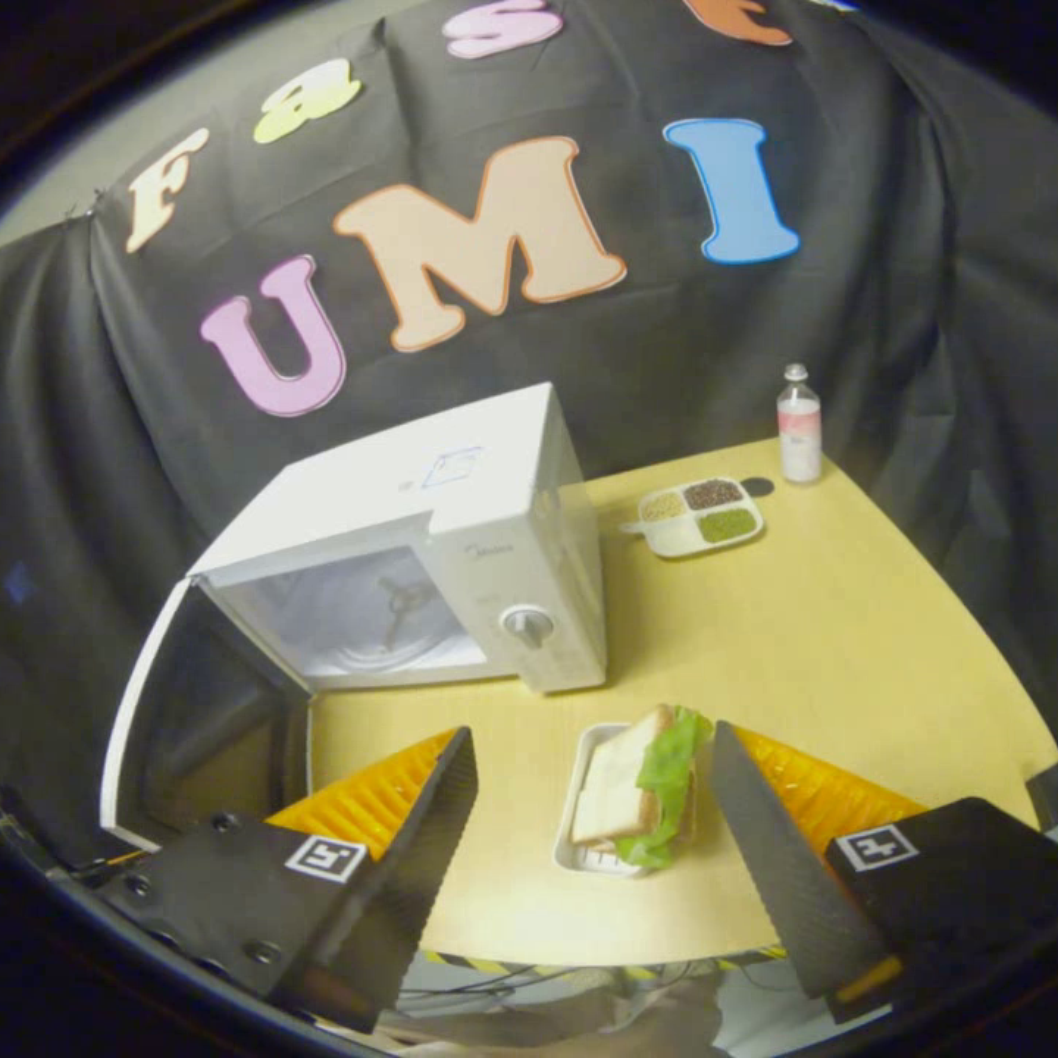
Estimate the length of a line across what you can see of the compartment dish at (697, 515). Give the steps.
Physical size ≈ 17.5 cm
Opposite edges: (636, 532), (756, 504)
Size in the image = sqrt((756 - 636)^2 + (532 - 504)^2) = 123 px
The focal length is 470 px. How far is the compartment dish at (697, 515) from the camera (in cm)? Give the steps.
Distance from the camera = focal length * physical size / size in the image = 470 * 17.5 / 123 = 66.9 cm
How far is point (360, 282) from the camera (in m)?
0.558
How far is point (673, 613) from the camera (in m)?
0.520
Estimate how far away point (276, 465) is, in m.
0.755
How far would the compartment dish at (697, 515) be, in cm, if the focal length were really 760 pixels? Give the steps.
Distance from the camera = focal length * physical size / size in the image = 760 * 17.5 / 123 = 108.1 cm
